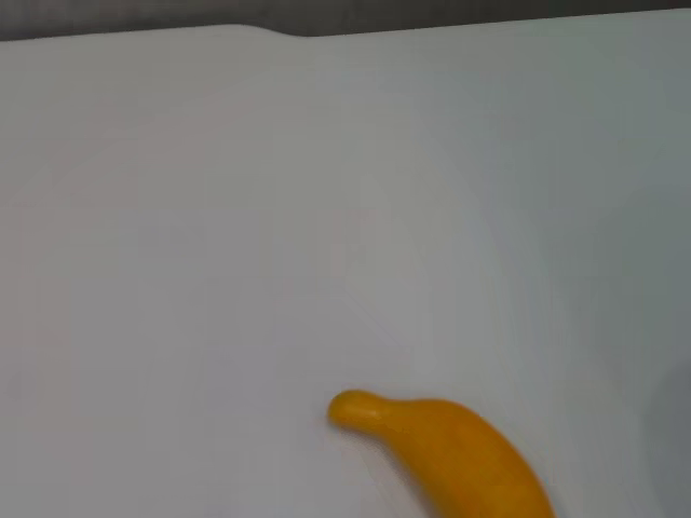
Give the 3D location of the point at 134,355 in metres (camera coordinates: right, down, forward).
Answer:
(-0.094, 0.043, 0.306)

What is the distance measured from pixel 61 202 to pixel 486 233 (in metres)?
0.240

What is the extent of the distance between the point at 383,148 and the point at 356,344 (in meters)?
0.149

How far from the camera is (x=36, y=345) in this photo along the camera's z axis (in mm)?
310

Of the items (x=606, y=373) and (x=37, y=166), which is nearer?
(x=606, y=373)

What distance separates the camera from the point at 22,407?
0.289 metres

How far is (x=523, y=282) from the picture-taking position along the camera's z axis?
1.110ft

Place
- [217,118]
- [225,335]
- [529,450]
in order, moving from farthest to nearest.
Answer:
[217,118] > [225,335] > [529,450]

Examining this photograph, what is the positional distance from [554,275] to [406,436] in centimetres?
13.0

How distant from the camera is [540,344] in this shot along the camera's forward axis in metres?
0.312

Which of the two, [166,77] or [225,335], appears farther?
[166,77]

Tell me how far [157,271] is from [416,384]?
0.477 feet

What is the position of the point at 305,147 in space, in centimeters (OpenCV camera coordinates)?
(-2.1, -7.2, 41.0)

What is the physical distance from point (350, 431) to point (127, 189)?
199 mm

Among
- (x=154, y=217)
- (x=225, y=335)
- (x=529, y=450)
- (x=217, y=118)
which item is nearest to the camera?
(x=529, y=450)

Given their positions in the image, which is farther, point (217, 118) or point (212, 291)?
point (217, 118)

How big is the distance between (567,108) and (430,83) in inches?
3.61

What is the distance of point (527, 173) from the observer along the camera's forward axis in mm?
396

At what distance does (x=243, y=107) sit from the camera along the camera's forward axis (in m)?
0.435

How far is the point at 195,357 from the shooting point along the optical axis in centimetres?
30.5

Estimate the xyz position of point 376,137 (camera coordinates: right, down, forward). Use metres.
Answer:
(0.024, -0.079, 0.417)

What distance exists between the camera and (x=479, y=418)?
0.275 m

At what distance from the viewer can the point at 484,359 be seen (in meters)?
0.306
